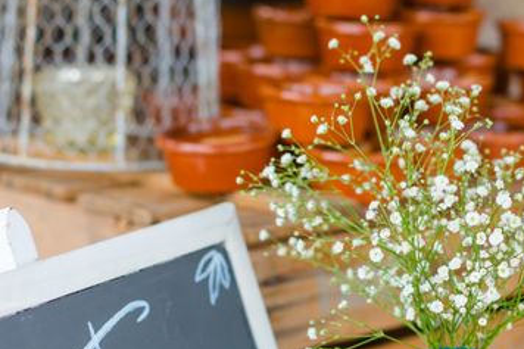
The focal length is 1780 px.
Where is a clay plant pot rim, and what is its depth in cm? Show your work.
Position in the image: (218, 128)
Opposite edges: (158, 140), (278, 133)
Apparent span = sqrt((278 - 158)**2 + (140 - 133)**2) = 120 px
True span ~ 11.5 cm
Distance from the camera = focal length * true span / apparent span = 1780 * 11.5 / 120 = 170.6 cm
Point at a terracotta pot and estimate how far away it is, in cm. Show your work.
Position in the image: (217, 152)
Opposite edges: (167, 162), (277, 140)
Apparent span = sqrt((277 - 167)**2 + (162 - 140)**2) = 112 px
True span ~ 10.6 cm
Distance from the camera = focal length * true span / apparent span = 1780 * 10.6 / 112 = 168.5 cm
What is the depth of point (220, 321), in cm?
144.3
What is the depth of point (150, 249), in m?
1.391
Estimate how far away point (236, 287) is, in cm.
146.5
